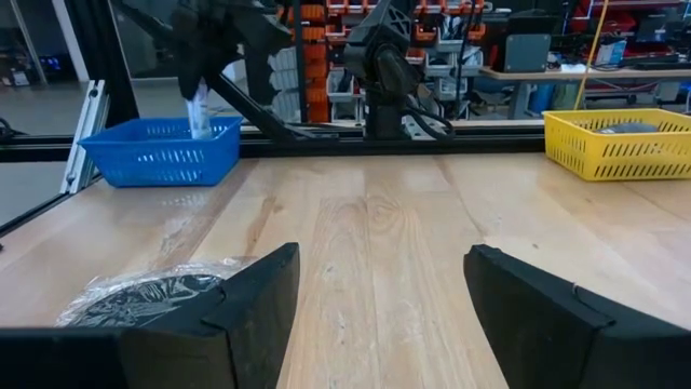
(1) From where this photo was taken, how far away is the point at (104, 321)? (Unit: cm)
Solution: about 20.6 cm
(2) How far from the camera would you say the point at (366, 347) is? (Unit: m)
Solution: about 0.191 m
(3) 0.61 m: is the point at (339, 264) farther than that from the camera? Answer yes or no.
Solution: no
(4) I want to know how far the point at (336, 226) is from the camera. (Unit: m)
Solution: about 0.310 m
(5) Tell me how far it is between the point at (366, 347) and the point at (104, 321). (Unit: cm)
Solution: about 15.6 cm
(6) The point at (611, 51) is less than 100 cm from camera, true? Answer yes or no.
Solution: no
